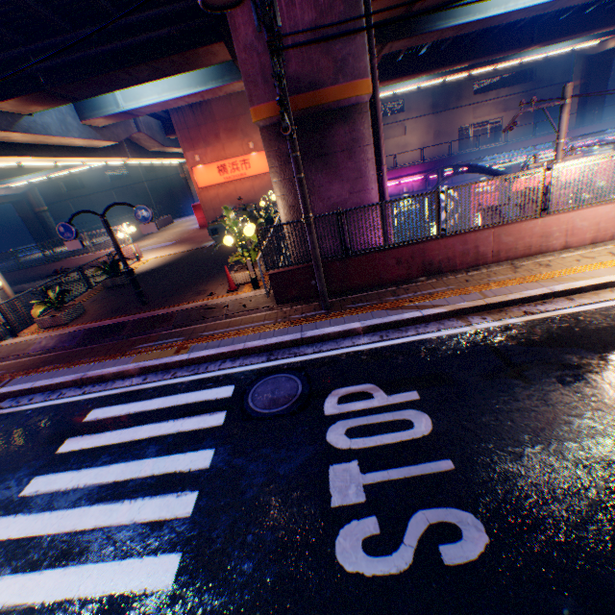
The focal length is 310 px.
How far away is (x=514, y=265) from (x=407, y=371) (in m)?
4.93

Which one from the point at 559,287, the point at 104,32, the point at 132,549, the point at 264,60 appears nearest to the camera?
the point at 132,549

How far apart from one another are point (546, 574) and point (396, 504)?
139cm

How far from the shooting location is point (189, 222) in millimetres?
33875

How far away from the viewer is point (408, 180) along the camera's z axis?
93.8 ft

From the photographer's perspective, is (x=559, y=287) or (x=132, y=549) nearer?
(x=132, y=549)

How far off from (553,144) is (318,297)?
78.7 ft

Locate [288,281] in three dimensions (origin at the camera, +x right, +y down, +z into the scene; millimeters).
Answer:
(-521, -735, 8555)

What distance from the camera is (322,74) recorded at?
7.85 metres

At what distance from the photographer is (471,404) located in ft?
15.3

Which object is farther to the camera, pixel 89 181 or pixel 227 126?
pixel 89 181

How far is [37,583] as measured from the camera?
3.64 metres

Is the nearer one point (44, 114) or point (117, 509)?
point (117, 509)

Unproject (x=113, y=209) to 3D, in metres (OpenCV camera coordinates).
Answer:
(-31.13, -15.68, 49.44)

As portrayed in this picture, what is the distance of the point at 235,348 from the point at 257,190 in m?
21.0

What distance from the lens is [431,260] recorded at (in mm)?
8328

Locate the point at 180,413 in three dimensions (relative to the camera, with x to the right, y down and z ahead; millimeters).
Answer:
(-2431, 2027, 5871)

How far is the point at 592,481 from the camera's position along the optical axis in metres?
3.39

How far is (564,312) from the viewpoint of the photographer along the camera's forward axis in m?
6.20

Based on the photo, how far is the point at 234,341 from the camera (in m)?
7.55

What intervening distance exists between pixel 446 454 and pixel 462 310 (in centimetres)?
369

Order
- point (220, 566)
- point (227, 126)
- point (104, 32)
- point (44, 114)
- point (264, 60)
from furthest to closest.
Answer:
point (227, 126), point (44, 114), point (104, 32), point (264, 60), point (220, 566)

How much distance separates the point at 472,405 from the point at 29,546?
6431 millimetres
